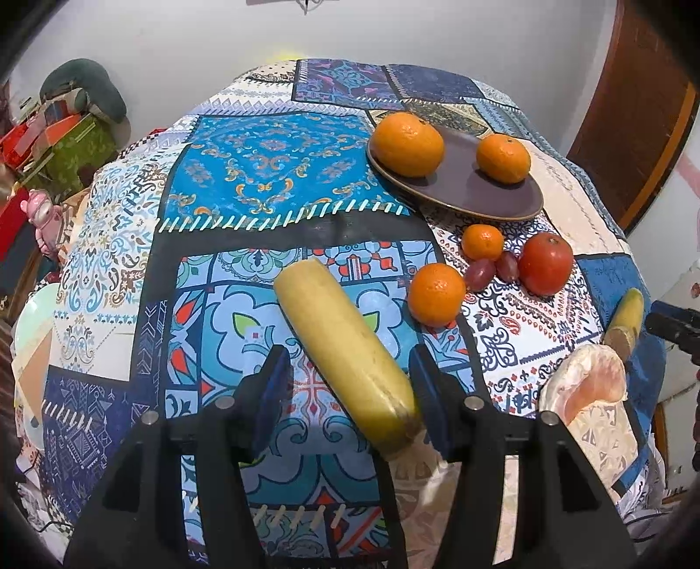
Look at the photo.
the spot at pixel (193,100) camera range: 91.7 cm
deeper object, the spot at pixel (318,462) vs the spot at pixel (214,107): The spot at pixel (214,107)
range to the spot at pixel (285,166): 23.6 cm
the spot at pixel (454,333) range from camera: 15.6 cm
range the spot at pixel (285,166) to the spot at pixel (214,107): 23.5 cm
the spot at pixel (174,219) or the spot at pixel (565,168) farther away: The spot at pixel (565,168)
